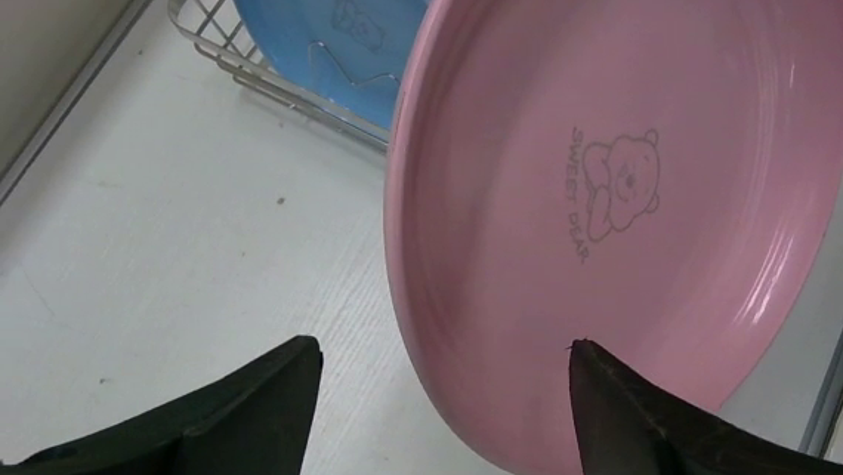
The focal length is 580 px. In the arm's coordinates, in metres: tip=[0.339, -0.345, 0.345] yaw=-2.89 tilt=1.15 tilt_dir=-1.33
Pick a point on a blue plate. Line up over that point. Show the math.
Blue plate: at (330, 0)
Where the gripper would land: (441, 356)
Error right in the picture ≈ -0.084 m
Error up in the picture ≈ 0.275 m
Picture right, in the arm's axes = (cos(yaw), sin(yaw)) = (cos(-2.89), sin(-2.89)) = (-0.969, -0.249)
Picture up, in the arm's axes = (-sin(yaw), cos(yaw)) = (0.249, -0.969)
Move = error right * picture right + error up * picture up = -0.084 * (-0.969, -0.249) + 0.275 * (0.249, -0.969) = (0.150, -0.246) m
Target = tip + move = (0.339, -0.345) + (0.150, -0.246) = (0.489, -0.591) m
Distance to move = sqrt(0.150^2 + (-0.246)^2) = 0.288 m
Lined up before moving (within 0.02 m)? 0.288 >= 0.02, so no
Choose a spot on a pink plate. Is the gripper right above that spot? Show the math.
Pink plate: at (618, 147)
Where the gripper would land: (441, 356)
Error right in the picture ≈ 0.057 m
Error up in the picture ≈ 0.074 m
Picture right, in the arm's axes = (cos(yaw), sin(yaw)) = (cos(-2.89), sin(-2.89)) = (-0.969, -0.249)
Picture up, in the arm's axes = (-sin(yaw), cos(yaw)) = (0.249, -0.969)
Move = error right * picture right + error up * picture up = 0.057 * (-0.969, -0.249) + 0.074 * (0.249, -0.969) = (-0.037, -0.086) m
Target = tip + move = (0.339, -0.345) + (-0.037, -0.086) = (0.302, -0.431) m
Distance to move = sqrt((-0.037)^2 + (-0.086)^2) = 0.094 m
Lined up (within 0.02 m)? 0.094 >= 0.02, so no
